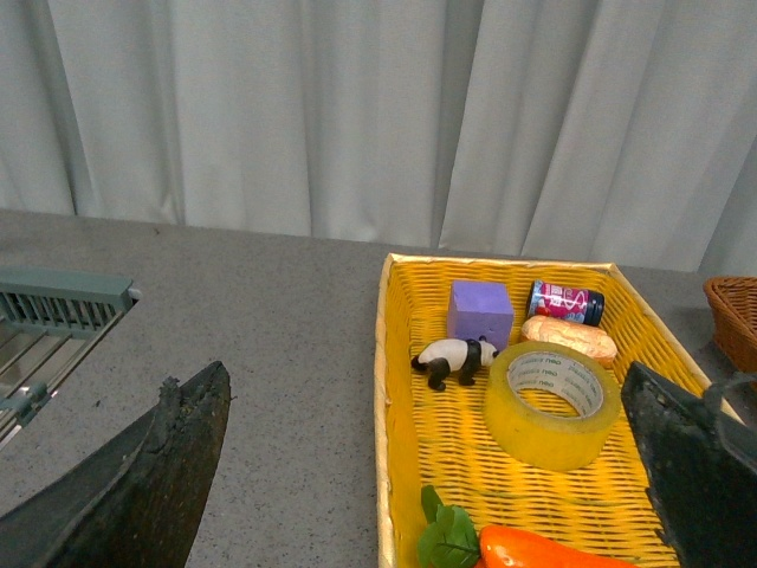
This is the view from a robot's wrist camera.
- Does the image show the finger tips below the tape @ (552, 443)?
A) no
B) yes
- A) no
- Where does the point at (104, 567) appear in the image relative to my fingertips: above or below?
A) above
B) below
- B) below
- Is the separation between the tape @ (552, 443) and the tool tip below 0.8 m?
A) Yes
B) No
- A) Yes
